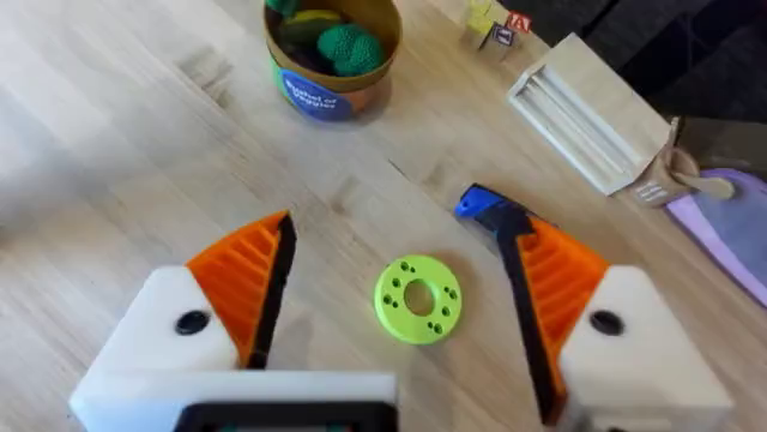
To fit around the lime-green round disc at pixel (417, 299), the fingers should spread nine centimetres.
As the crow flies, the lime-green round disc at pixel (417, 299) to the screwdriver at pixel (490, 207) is thirteen centimetres.
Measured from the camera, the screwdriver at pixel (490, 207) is forty-eight centimetres away.
